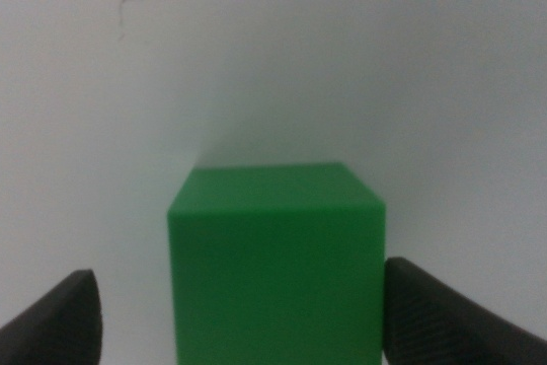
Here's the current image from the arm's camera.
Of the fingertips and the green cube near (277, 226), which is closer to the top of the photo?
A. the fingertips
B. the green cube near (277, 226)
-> B
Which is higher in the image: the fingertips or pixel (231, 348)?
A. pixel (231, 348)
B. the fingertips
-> B
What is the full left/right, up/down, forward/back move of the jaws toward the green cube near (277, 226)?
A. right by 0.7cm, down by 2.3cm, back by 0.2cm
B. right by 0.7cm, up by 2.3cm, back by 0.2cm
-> B
